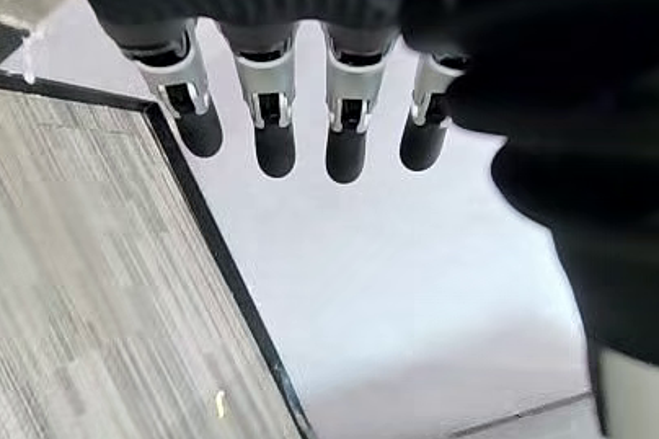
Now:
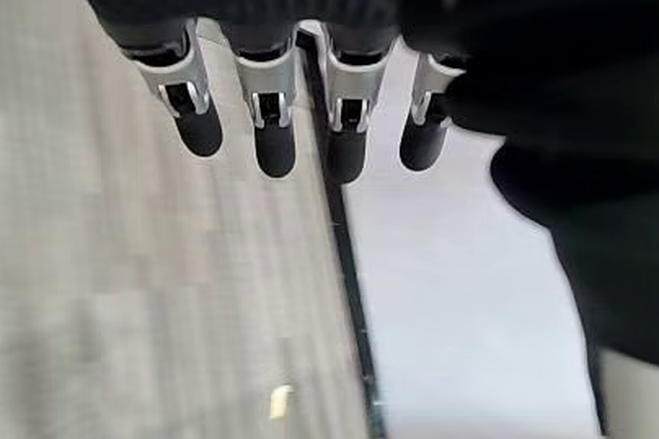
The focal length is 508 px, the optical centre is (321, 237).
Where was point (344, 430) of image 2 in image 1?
[271, 409]
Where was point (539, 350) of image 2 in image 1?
[388, 303]
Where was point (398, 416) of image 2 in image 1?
[306, 390]
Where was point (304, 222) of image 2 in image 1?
[195, 260]
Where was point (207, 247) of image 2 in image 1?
[133, 301]
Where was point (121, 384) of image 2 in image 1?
[109, 424]
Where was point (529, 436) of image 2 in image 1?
[398, 364]
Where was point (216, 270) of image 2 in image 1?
[145, 317]
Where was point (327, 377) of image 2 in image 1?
[247, 374]
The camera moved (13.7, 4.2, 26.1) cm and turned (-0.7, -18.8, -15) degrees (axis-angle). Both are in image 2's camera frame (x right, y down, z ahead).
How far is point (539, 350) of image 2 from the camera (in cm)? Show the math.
Match in image 1: (388, 303)
Lens distortion: small
With the camera's turn undone = (388, 303) rotated by (0.7, 18.8, 15) degrees = (548, 343)
Shift in x = 548 - 539 = 9 px, too small to triangulate
Depth ≈ 92.2 cm
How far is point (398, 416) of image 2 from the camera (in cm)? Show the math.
Match in image 1: (306, 390)
Lens distortion: small
With the camera's turn undone = (306, 390) rotated by (0.7, 18.8, 15) degrees = (434, 401)
Shift in x = 434 - 398 = 36 px
Pixels from centre = 434 - 321 = 113 px
Depth = (focal length * move right - pixels from centre * move ahead) / shift = (508 * 13.7 - 113 * 26.1) / 36 = (6959.6 - 2949.3) / 36 = 4010.3 / 36 = 111.4 cm
